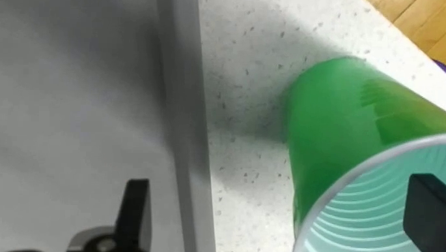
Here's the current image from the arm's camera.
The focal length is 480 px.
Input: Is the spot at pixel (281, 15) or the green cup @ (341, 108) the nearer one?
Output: The green cup @ (341, 108).
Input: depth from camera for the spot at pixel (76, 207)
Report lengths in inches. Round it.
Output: 11 in.
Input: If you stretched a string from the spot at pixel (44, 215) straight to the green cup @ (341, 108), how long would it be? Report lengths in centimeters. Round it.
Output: 19 cm.
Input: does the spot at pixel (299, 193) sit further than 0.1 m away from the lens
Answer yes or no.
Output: Yes.
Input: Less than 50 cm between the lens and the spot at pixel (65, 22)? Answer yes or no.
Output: Yes.
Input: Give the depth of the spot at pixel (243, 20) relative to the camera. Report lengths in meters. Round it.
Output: 0.24 m.
